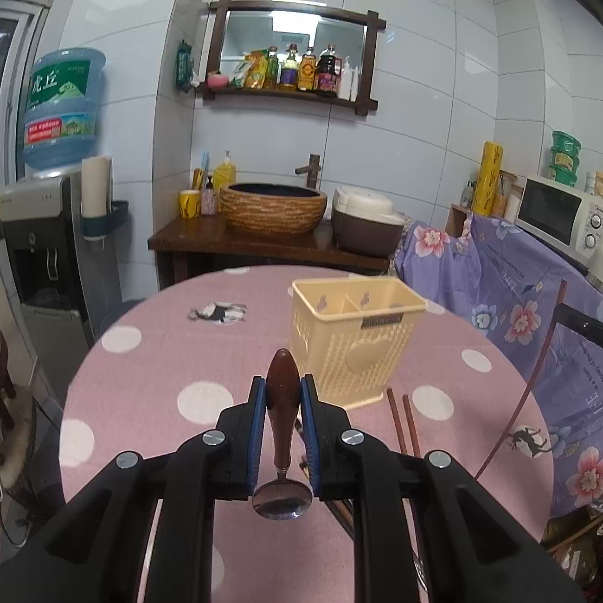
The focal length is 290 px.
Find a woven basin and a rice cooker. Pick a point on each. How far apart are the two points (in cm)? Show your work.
Woven basin: at (273, 207), depth ~ 81.8 cm
Rice cooker: at (368, 225), depth ~ 78.5 cm
Offset across the image ~ 28.7 cm
Depth offset = 81.8 - 78.5 = 3.3 cm
Straight-line distance = sqrt(offset across the image**2 + depth offset**2) = sqrt(28.7**2 + 3.3**2) = 28.9 cm
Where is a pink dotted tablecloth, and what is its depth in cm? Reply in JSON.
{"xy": [171, 353], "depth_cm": 40.2}
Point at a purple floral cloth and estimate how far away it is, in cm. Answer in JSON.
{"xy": [515, 302], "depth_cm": 74.8}
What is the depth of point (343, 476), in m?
0.065
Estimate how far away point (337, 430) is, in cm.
8.2
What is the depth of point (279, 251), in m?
0.854
